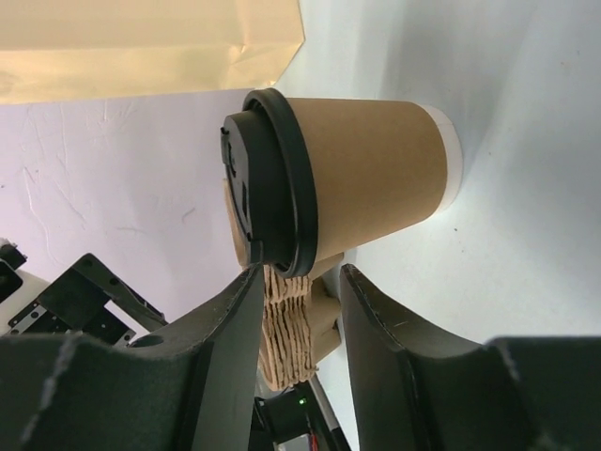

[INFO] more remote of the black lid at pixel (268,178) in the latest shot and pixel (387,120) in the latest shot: pixel (387,120) in the latest shot
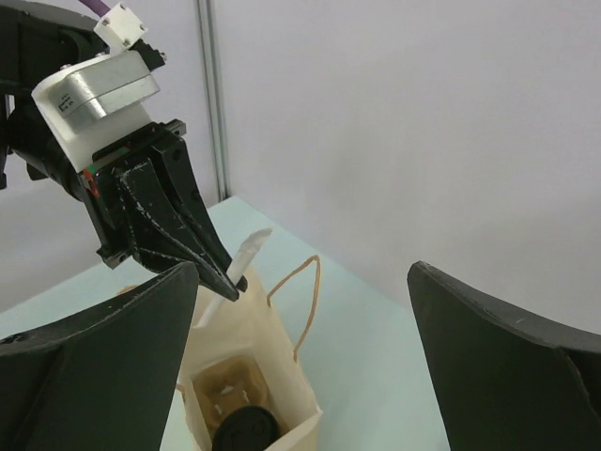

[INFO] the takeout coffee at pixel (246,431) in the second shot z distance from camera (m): 0.456
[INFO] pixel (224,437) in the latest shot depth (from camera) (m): 0.457
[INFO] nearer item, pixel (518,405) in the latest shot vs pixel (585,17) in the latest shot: pixel (518,405) in the latest shot
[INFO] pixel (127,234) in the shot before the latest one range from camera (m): 0.618
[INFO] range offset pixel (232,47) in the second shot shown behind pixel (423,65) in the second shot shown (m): 0.271
